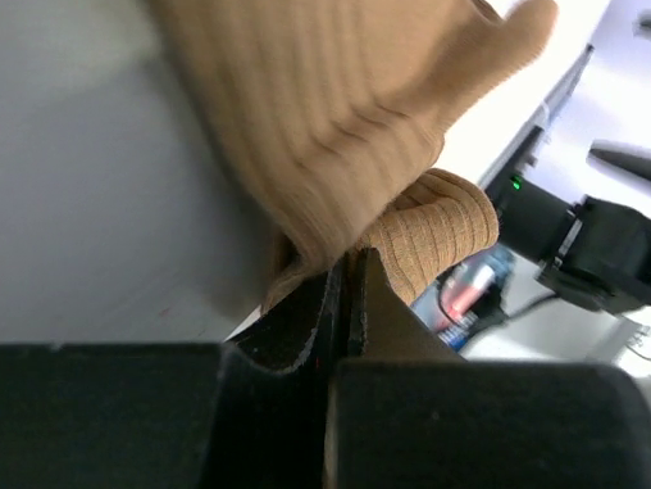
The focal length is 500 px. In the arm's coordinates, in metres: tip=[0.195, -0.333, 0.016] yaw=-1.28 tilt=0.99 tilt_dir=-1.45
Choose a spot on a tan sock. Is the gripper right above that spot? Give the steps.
Tan sock: pixel (333, 32)
Going straight down, the gripper lands at: (323, 237)
Gap right in the image ≈ 0.006 m
Gap up in the image ≈ 0.078 m
Image right, in the arm's axes = (cos(yaw), sin(yaw)) = (cos(-1.28), sin(-1.28)) = (0.287, -0.958)
Image up, in the arm's axes = (-sin(yaw), cos(yaw)) = (0.958, 0.287)
Move = gap right * image right + gap up * image up = 0.006 * (0.287, -0.958) + 0.078 * (0.958, 0.287) = (0.076, 0.017) m
Goal = tip + move = (0.195, -0.333) + (0.076, 0.017) = (0.271, -0.316) m
Distance to move = sqrt(0.076^2 + 0.017^2) = 0.078 m
Lined up (within 0.02 m)? 0.078 >= 0.02, so no
